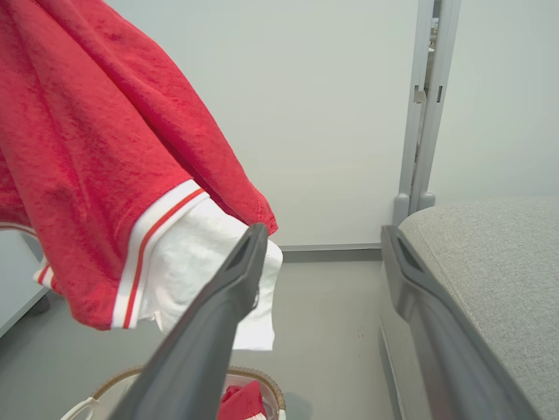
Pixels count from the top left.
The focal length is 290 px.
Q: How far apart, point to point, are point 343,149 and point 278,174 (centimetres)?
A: 17.9 centimetres
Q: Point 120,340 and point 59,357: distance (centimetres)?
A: 13.6 centimetres
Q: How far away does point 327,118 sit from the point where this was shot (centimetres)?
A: 67.1 centimetres
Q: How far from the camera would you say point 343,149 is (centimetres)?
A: 69.9 centimetres
